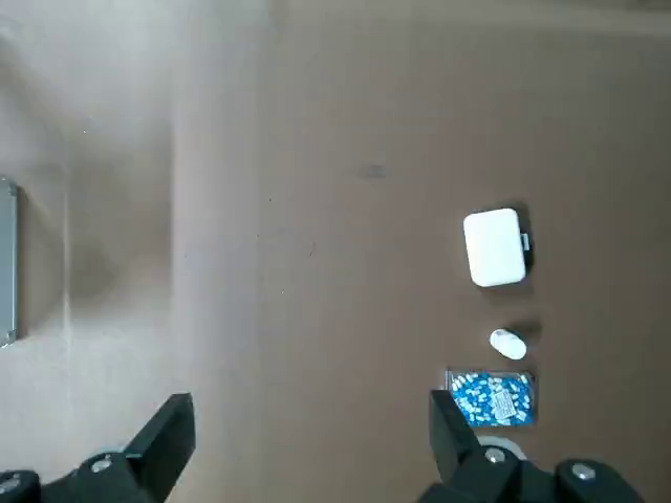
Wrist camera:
Operator: the depth at the spot at pixel column 415, row 176? Report lengths in inches.
Robot: 24.0
Operator: How far is the spot at pixel column 74, row 156 from where the picture was taken? Report lengths in inches.
Robot: 24.0
Operator: Please tell me the depth of the spot at pixel column 323, row 402 as seen from the camera. Report lengths in inches.
Robot: 24.5
Operator: Report the point-to-point distance between the spot at pixel column 323, row 402 and the spot at pixel column 629, row 232. Report lengths in inches.
Robot: 21.1
Operator: What's the distance to the spot at pixel column 109, row 169 from the camera position? Report lengths in inches.
Robot: 24.0
Operator: Need depth of the spot at pixel column 273, row 400 from the camera. Report lengths in inches.
Robot: 24.5
Operator: What is the true 3D distance from the spot at pixel column 74, row 156 to the spot at pixel column 273, row 400? Report lengths in inches.
Robot: 18.8
